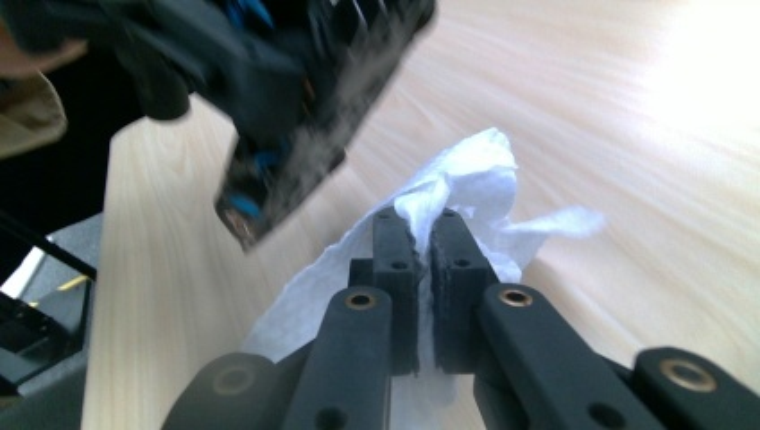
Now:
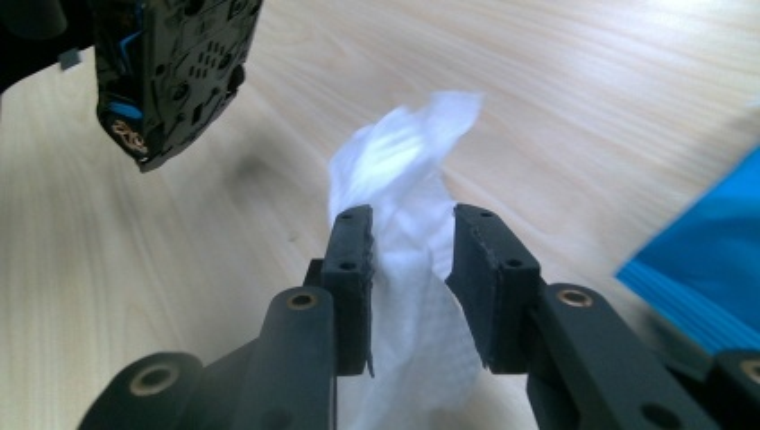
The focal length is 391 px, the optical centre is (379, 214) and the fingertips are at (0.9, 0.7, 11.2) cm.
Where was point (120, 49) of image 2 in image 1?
[254, 160]
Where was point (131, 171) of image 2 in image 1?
[229, 241]
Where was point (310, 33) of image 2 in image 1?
[397, 99]
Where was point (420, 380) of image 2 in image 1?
out of view
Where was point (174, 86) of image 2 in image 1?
[289, 183]
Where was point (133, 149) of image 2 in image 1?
[240, 234]
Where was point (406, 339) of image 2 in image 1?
out of view
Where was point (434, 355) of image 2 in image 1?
out of view
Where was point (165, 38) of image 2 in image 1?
[297, 155]
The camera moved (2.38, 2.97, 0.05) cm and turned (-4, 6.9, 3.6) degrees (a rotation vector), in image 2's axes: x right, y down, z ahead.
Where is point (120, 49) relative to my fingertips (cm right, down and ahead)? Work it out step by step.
Match in image 1: (254, 160)
Lens distortion: small
Corrected for the turn = (254, 160) rotated by (4, -6.9, -3.6) degrees = (194, 139)
Parallax in y = 139 − 49 = 90 px
Pixels from centre = 139 − 214 = -75 px
Depth = (focal length × move down − pixels from centre × move ahead) / parallax = (391 × 2.97 − (-75) × 0.05) / 90 = (1161.27 − (-3.75)) / 90 = 1165.02 / 90 = 12.9 cm
Right of the camera = (x − centre x) × depth / focal length = (120 − 379) × 12.9 / 391 = -8.5 cm
Down from the camera = (y − centre y) × depth / focal length = (49 − 214) × 12.9 / 391 = -5.4 cm
From the fingertips = (right, down, depth) − fingertips = (-8.5, -5.4, 12.9) − (0.9, 0.7, 11.2) = (-9.4, -6.1, 1.7) cm
Between the fingers? no
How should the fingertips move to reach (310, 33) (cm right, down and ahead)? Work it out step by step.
Match in image 1: (397, 99)
Lens distortion: small
Corrected for the turn = (397, 99) rotated by (4, -6.9, -3.6) degrees = (341, 69)
Parallax in y = 69 − 33 = 36 px
Pixels from centre = 69 − 214 = -145 px
Depth = (focal length × move down − pixels from centre × move ahead) / parallax = (391 × 2.97 − (-145) × 0.05) / 36 = (1161.27 − (-7.25)) / 36 = 1168.52 / 36 = 32.5 cm
Right of the camera ≈ -5.7 cm
Down from the camera ≈ -15.2 cm
From the fingertips = (right, down, depth) − fingertips = (-5.7, -15.2, 32.5) − (0.9, 0.7, 11.2) = (-6.6, -15.9, 21.3) cm
Between the fingers? no
